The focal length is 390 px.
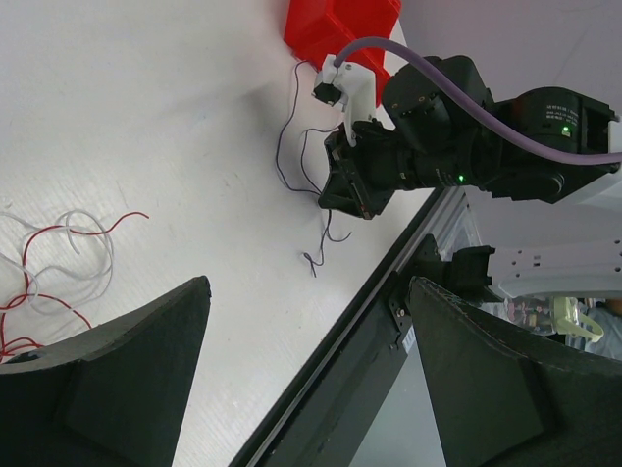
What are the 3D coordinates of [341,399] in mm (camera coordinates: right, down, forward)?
(41, 222, 507)

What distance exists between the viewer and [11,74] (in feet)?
0.89

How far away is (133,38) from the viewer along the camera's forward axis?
33.6cm

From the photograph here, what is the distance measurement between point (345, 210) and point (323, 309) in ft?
0.43

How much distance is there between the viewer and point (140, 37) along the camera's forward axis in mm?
341

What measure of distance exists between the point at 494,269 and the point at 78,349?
1.811ft

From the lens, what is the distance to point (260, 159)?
0.43 m

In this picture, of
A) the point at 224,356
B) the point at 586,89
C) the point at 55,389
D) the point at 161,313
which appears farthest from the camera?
the point at 586,89

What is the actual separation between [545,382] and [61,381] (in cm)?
7.9

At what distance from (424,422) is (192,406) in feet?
1.55

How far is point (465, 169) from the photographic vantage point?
0.32 metres

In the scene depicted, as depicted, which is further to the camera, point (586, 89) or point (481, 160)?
point (586, 89)

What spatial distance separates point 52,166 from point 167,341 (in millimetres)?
247

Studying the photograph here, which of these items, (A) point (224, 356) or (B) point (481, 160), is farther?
(A) point (224, 356)

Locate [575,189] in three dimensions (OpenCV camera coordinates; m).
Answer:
(0.209, -0.034, 0.301)

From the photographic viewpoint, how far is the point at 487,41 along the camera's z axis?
26.89 inches

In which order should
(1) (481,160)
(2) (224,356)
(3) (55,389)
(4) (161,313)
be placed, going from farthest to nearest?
1. (2) (224,356)
2. (1) (481,160)
3. (4) (161,313)
4. (3) (55,389)

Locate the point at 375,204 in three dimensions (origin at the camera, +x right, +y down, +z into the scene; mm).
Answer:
(69, -31, 413)

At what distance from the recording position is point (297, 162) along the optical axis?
18.77 inches

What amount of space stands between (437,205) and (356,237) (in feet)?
0.92

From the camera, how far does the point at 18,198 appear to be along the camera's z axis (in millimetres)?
268

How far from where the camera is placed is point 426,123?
0.30 metres

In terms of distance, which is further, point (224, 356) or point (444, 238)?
point (444, 238)
